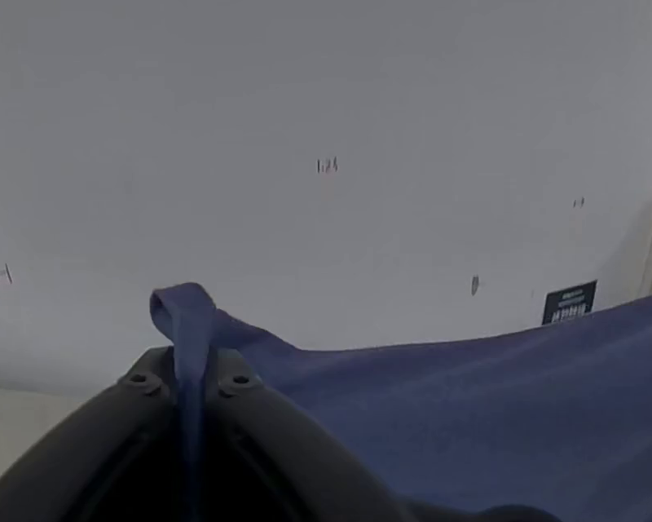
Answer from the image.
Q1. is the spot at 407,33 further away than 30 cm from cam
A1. Yes

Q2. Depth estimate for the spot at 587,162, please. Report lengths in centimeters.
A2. 96 cm

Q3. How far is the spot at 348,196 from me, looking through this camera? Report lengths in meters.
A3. 0.84 m

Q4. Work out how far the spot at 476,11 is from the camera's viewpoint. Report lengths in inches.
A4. 30 in

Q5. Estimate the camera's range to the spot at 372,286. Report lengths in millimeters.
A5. 935 mm

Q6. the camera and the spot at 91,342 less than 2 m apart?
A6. Yes

